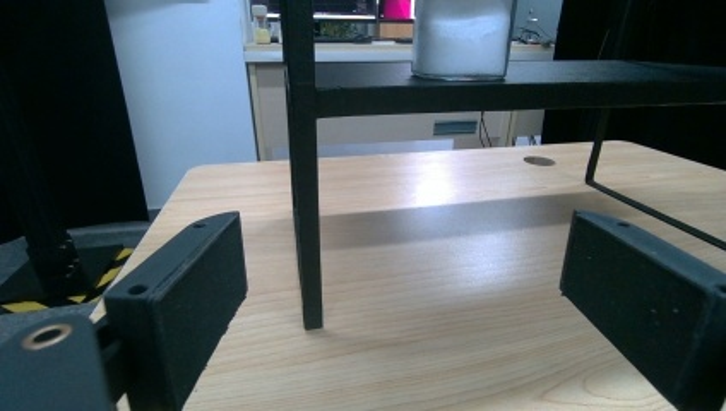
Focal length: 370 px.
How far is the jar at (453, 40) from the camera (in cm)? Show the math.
Physical size ≈ 5.2 cm
Edge pixels: (413, 40), (509, 40)
Size in the image = 509 - 413 = 96 px
Distance = focal length × physical size / size in the image = 370 × 5.2 / 96 = 20.0 cm
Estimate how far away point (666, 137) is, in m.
1.254
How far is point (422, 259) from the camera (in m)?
0.333
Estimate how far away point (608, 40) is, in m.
1.329
